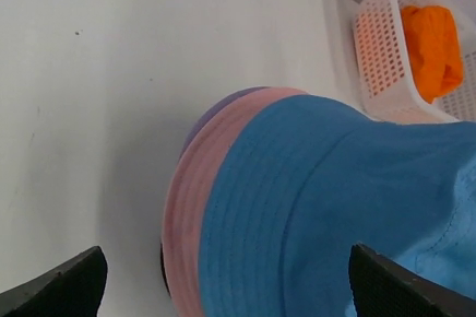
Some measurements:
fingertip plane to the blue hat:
4 cm
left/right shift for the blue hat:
11 cm right
